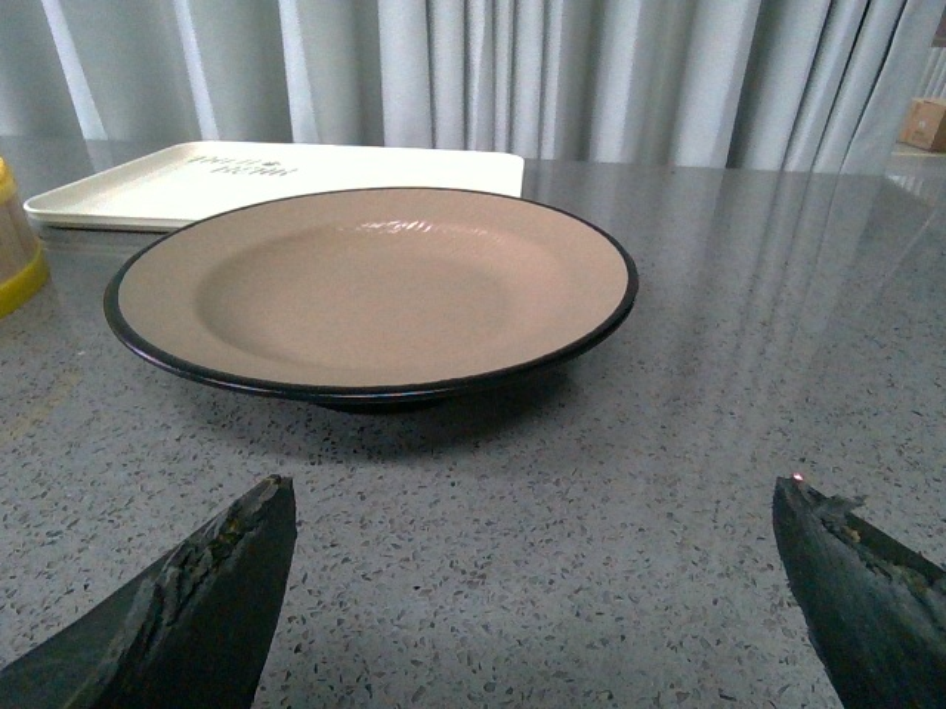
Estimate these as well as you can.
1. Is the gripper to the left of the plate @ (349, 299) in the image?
no
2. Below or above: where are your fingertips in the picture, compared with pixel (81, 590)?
In the picture, the fingertips are above pixel (81, 590).
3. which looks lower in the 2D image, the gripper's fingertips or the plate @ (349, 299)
The gripper's fingertips are lower in the 2D image.
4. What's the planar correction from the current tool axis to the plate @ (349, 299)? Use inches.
Move 2.8 inches to the left and 2.0 inches down.
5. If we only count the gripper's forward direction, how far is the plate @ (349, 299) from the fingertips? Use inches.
I'd say 7.6 inches.
